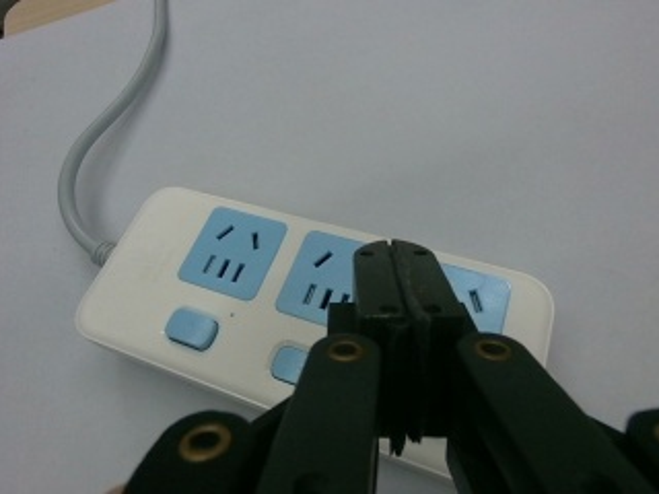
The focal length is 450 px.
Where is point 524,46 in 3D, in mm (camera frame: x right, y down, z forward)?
(108, -111, 240)

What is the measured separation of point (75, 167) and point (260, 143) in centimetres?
9.3

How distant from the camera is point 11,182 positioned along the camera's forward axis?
253 millimetres

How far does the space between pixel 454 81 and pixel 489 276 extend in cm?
13.2

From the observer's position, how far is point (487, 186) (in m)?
0.20

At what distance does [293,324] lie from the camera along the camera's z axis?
0.508 feet

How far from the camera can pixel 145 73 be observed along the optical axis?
0.884 ft

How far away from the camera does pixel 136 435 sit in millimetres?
174

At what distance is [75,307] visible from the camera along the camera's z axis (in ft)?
0.68

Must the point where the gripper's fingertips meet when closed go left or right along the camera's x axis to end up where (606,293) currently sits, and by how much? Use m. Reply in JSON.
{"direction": "right", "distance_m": 0.093}

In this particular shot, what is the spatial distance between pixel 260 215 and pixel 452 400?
121mm

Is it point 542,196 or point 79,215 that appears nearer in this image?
point 542,196

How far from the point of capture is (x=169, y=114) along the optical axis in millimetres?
259

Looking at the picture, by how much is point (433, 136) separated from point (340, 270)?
9.9 cm

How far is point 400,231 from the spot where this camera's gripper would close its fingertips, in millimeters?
89

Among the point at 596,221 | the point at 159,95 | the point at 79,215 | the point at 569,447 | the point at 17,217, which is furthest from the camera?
the point at 159,95

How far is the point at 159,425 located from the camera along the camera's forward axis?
6.89 inches

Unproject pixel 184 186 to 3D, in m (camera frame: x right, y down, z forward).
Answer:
(-0.074, -0.031, 0.231)

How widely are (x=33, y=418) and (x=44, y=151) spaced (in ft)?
0.50

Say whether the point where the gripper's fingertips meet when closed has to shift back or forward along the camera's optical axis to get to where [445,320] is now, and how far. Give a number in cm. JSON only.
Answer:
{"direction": "back", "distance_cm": 3.6}

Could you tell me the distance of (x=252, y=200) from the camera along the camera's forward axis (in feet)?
0.72

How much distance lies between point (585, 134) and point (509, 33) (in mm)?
81

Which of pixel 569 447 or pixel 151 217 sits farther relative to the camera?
pixel 151 217

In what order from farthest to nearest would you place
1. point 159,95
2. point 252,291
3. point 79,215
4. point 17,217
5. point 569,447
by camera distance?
point 159,95, point 17,217, point 79,215, point 252,291, point 569,447

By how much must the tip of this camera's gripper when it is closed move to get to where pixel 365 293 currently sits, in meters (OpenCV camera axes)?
(-0.010, 0.002, -0.026)

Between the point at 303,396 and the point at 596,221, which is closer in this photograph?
the point at 303,396

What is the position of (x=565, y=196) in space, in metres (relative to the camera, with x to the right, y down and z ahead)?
(0.105, -0.022, 0.192)
